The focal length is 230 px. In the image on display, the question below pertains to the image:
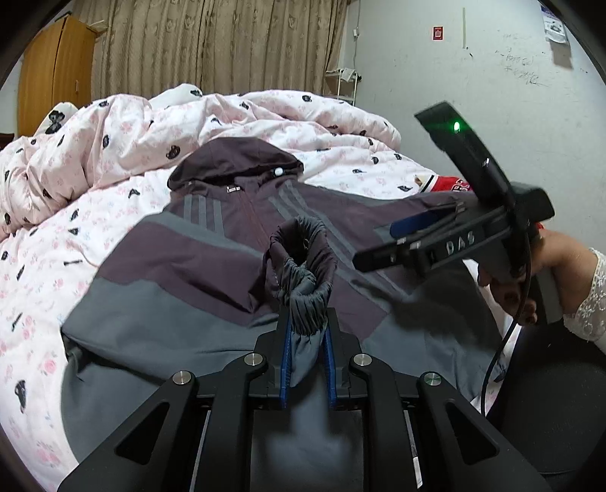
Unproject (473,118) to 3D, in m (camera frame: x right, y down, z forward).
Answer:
(0.964, -0.779, 0.882)

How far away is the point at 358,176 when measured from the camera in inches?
17.31

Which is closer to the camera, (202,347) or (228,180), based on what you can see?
(202,347)

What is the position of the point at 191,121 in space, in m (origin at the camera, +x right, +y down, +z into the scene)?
(-0.233, -0.280, 0.386)

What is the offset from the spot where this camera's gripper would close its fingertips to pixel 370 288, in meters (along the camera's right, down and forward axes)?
(0.058, -0.006, 0.063)

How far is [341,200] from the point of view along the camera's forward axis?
0.335 m

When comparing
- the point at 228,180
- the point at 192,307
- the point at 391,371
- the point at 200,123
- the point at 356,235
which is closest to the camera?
the point at 391,371

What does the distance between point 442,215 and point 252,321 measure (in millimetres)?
195

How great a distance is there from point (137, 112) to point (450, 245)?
1.916ft

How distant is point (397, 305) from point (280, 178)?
0.252 meters

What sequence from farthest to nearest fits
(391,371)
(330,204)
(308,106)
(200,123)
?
(308,106)
(200,123)
(330,204)
(391,371)

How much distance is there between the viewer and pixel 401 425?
0.155ft

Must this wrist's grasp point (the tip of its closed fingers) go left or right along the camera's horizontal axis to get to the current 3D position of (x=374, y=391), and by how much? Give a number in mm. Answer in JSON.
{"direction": "right", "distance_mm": 23}

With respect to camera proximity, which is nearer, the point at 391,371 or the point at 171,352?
the point at 391,371

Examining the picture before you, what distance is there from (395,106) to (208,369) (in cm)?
190.3

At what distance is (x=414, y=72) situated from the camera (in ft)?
3.634

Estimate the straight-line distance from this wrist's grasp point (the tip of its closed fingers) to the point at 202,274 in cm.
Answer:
8.5

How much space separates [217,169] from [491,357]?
46.6cm

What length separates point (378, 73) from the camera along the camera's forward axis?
1397 millimetres

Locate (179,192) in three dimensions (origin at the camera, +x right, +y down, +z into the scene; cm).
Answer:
(-19.4, -9.9, 31.8)

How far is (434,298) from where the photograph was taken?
0.192 m

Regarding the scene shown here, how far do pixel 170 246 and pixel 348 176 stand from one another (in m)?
0.354

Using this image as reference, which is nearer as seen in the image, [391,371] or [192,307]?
[391,371]

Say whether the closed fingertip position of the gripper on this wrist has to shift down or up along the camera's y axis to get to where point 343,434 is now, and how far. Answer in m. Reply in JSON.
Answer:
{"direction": "down", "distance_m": 0.065}

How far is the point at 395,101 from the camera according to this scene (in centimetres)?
137.3

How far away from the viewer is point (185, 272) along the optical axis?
16.1 cm

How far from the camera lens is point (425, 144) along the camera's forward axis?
1.283 meters
